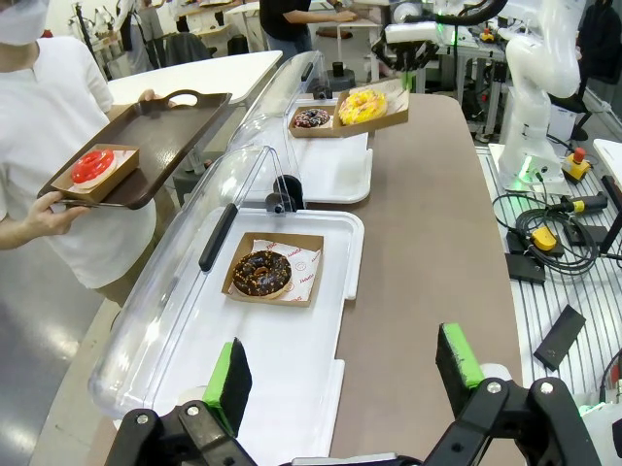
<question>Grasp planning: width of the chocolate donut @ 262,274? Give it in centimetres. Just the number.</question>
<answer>9.0</answer>
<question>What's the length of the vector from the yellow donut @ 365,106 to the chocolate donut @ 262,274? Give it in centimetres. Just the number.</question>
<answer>34.4</answer>
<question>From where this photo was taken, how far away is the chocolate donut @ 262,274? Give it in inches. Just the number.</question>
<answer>21.5</answer>
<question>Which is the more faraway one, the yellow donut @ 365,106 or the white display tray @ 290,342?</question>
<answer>yellow donut</answer>
